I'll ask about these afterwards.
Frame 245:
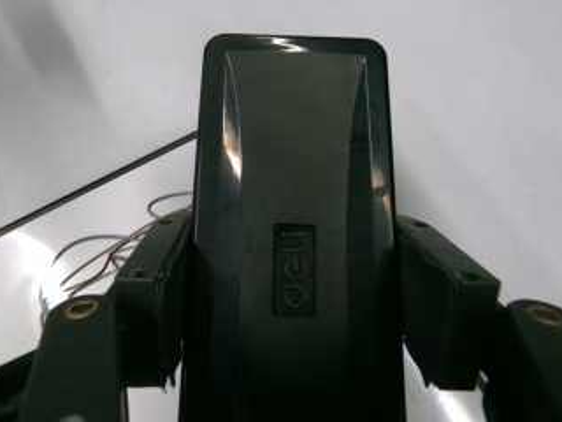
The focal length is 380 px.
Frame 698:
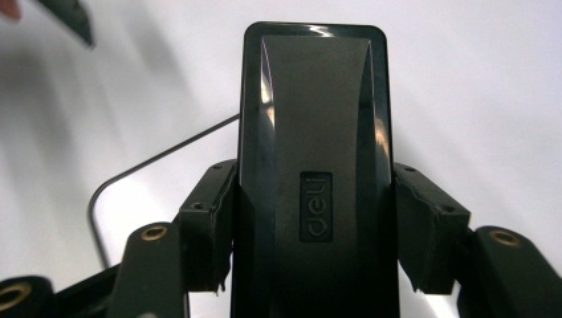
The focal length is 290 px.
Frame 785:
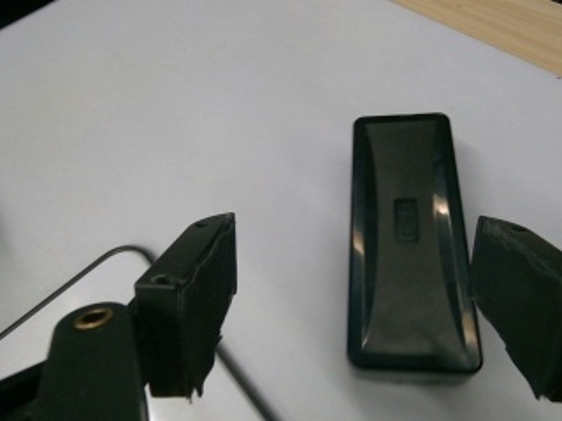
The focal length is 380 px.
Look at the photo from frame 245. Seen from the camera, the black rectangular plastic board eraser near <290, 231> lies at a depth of 78 millimetres.
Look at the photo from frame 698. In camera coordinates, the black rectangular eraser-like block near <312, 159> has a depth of 79 millimetres.
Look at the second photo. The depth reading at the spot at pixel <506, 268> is 51 millimetres.
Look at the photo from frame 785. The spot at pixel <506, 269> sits 81 millimetres from the camera.
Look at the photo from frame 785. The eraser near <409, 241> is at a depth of 158 millimetres.
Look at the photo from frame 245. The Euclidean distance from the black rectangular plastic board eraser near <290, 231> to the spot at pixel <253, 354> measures 25 millimetres.
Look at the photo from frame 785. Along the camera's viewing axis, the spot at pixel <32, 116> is 304 millimetres out.
